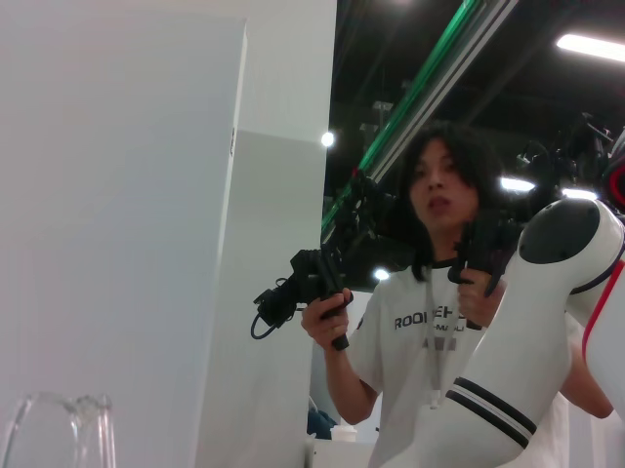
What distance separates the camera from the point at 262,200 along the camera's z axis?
200.8 centimetres

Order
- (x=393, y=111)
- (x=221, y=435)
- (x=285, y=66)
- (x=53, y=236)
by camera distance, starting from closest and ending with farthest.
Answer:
(x=53, y=236) < (x=221, y=435) < (x=285, y=66) < (x=393, y=111)

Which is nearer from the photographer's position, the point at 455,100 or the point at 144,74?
the point at 144,74

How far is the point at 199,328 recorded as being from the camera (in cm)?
80.7

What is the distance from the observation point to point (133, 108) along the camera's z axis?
0.869 meters

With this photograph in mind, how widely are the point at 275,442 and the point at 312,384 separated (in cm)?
37.0

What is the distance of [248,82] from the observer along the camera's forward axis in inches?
83.79

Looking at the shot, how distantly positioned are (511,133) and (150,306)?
5.078 m

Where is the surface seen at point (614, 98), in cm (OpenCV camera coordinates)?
(235.7, -105.9, 459.4)

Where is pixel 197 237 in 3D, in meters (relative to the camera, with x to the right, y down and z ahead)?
(-0.153, 0.001, 0.838)

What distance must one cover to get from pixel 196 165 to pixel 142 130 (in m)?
0.092

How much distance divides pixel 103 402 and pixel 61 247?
0.691 ft

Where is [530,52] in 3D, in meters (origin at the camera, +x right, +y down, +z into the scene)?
(1.563, -1.293, 4.186)

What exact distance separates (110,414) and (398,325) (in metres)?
0.564

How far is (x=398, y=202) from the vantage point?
131.6 centimetres

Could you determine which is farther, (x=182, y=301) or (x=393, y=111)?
(x=393, y=111)

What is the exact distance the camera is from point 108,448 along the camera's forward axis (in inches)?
29.13

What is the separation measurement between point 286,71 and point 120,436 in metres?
1.657

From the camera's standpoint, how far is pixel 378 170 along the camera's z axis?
5.190m

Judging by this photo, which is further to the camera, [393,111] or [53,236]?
[393,111]

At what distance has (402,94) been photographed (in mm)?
5099

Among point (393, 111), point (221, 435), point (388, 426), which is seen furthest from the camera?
point (393, 111)

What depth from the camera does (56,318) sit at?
0.769 meters
